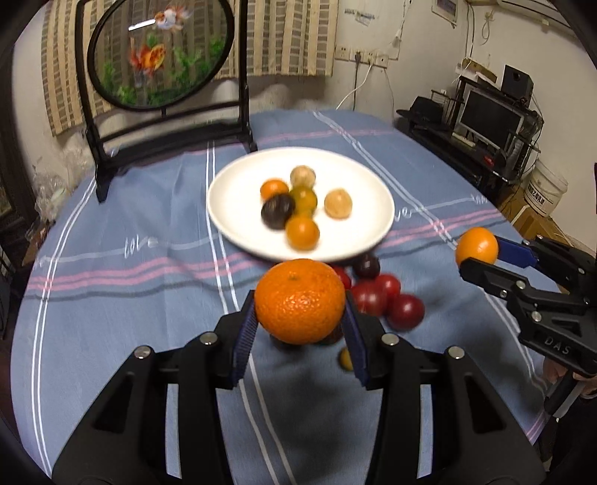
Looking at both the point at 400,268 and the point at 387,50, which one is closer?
the point at 400,268

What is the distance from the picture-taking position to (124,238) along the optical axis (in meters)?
0.259

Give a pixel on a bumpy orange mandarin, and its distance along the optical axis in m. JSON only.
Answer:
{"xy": [299, 300], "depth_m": 0.094}

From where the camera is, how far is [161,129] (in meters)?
0.877

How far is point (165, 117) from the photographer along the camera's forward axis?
355mm

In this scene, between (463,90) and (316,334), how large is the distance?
1.721m

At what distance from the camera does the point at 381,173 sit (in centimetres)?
39.6

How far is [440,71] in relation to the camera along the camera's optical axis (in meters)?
1.017

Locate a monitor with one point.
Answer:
[489,116]

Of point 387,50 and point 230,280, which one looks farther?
point 387,50

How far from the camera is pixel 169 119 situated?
0.361m

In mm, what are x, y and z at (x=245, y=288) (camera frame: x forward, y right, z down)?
(229, -54, 54)

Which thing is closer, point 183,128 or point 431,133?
point 183,128

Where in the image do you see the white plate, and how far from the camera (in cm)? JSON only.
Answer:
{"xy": [239, 220], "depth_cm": 29.0}

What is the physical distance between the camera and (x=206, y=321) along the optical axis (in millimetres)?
197

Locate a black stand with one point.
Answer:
[161, 56]

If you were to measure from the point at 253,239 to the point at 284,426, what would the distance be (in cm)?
20.2

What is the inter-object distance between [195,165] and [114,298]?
0.294 meters

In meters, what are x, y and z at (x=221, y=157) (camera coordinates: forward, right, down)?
(0.430, -0.157, -0.162)

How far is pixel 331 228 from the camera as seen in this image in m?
0.292

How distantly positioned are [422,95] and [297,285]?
163.1cm
